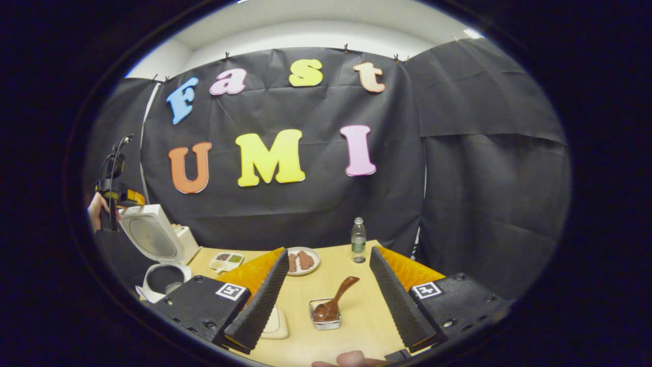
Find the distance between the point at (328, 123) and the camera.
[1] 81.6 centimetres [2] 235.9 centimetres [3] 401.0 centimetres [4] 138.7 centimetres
1
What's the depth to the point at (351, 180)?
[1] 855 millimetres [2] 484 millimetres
1
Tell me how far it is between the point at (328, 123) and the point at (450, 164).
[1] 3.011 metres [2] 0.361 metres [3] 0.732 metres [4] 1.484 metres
3
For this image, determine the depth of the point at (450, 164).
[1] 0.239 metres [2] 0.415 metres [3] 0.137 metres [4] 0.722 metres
4
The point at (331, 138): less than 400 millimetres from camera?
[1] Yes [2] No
2
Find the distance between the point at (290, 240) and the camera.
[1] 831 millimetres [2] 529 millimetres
1
